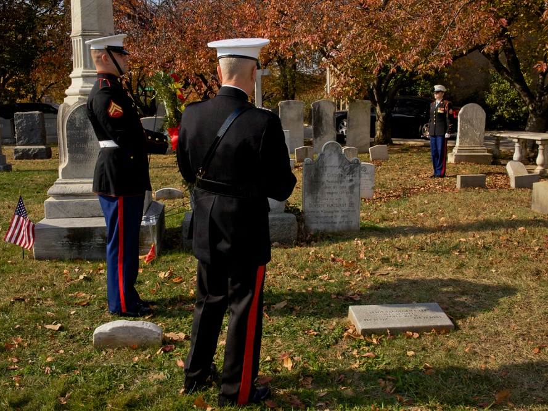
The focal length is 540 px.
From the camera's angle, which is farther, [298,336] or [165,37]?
[165,37]

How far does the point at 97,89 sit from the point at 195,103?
168 centimetres

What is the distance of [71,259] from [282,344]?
3036mm

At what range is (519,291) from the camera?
5096mm

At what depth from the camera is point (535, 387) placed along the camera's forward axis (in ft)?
11.8

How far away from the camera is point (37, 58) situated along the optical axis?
24.2 meters

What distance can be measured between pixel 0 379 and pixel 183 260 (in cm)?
268

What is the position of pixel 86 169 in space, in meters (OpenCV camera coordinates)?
(-2.21, -0.43, 6.27)

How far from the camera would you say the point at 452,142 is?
20.0 meters

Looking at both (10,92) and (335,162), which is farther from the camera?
(10,92)

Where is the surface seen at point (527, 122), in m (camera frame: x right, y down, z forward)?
(6.86, -2.23, 14.61)

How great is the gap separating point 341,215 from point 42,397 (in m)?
4.80

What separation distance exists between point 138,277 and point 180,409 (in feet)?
8.13

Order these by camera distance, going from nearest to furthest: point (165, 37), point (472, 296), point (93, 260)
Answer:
point (472, 296), point (93, 260), point (165, 37)

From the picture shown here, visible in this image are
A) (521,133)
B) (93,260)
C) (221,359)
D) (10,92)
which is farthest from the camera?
(10,92)

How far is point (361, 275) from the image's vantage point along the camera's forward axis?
5.69m

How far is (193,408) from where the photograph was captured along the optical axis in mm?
3356

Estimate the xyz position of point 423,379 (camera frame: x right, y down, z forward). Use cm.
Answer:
(103, 119, 369)

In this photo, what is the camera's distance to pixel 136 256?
467cm

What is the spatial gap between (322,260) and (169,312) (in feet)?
6.66

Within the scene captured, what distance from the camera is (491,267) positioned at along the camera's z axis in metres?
5.76

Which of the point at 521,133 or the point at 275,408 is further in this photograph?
the point at 521,133

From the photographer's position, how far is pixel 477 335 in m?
4.31
